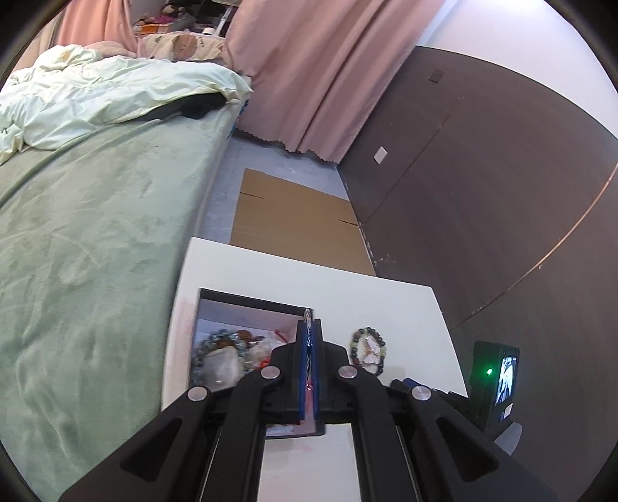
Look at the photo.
Tell me how far into the scene the box at (x=251, y=305) sits, measured from the camera. Use cm.

20.4

Please tell me the depth of the spot at (x=190, y=107) as seen from the camera. Use cm.

46.0

what is distance of the spot at (x=144, y=195) to the camera
Use cm.

28.2

For the spot at (x=122, y=207) and the spot at (x=350, y=250), which is farther from the camera?

spot at (x=350, y=250)

what's the gap in depth from the spot at (x=153, y=391) to the spot at (x=206, y=279)
Use cm.

9.1

